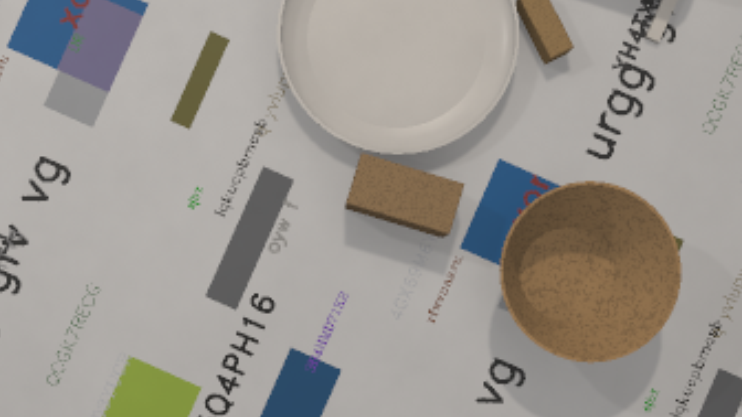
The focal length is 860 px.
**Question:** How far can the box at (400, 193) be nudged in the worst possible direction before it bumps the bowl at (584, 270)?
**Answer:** 4.0 centimeters

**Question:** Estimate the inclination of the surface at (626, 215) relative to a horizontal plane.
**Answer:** 65 deg

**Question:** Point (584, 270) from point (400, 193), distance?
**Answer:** 15.4 centimeters

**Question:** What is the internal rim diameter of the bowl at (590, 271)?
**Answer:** 12.0 centimeters

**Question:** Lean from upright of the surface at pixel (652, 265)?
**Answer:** 25 deg

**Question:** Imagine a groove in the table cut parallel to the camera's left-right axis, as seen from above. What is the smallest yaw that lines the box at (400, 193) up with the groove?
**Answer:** 17 deg

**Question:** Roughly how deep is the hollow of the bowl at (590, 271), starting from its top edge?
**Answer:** 5.3 centimeters

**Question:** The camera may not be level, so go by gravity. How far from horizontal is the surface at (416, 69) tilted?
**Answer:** 0 deg

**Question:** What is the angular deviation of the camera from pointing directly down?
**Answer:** 8 deg

